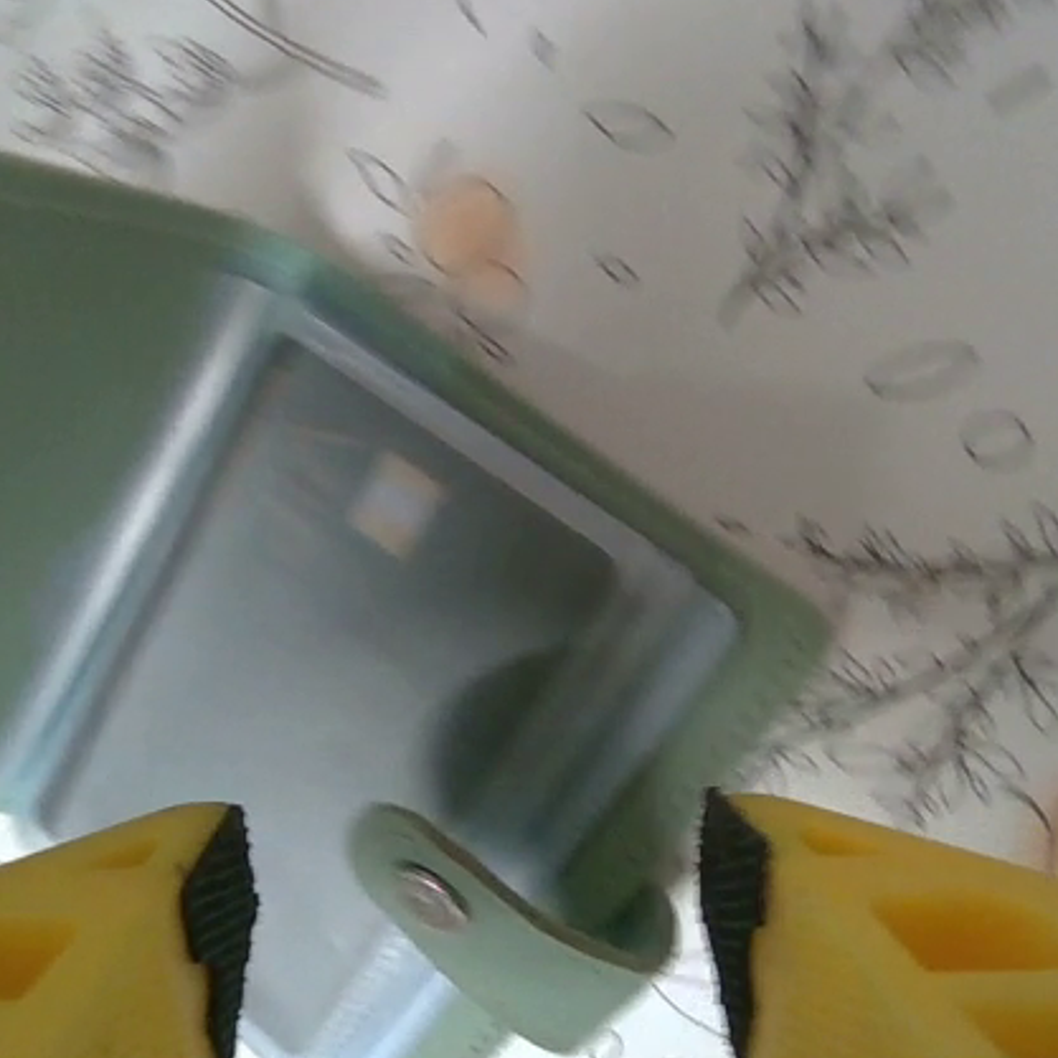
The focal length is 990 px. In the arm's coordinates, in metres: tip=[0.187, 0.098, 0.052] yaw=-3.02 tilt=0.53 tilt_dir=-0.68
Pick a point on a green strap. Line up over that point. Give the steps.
Green strap: pixel (549, 980)
Where the gripper would land: (573, 734)
Gap right in the image ≈ 0.000 m
Gap up in the image ≈ -0.026 m
Image right, in the arm's axes = (cos(yaw), sin(yaw)) = (cos(-3.02), sin(-3.02)) = (-0.993, -0.121)
Image up, in the arm's axes = (-sin(yaw), cos(yaw)) = (0.121, -0.993)
Move = gap right * image right + gap up * image up = 0.000 * (-0.993, -0.121) + (-0.026) * (0.121, -0.993) = (-0.003, 0.026) m
Target = tip + move = (0.187, 0.098) + (-0.003, 0.026) = (0.184, 0.124) m
Distance to move = sqrt((-0.003)^2 + 0.026^2) = 0.026 m
Lined up already (within 0.02 m)? 0.026 >= 0.02, so no
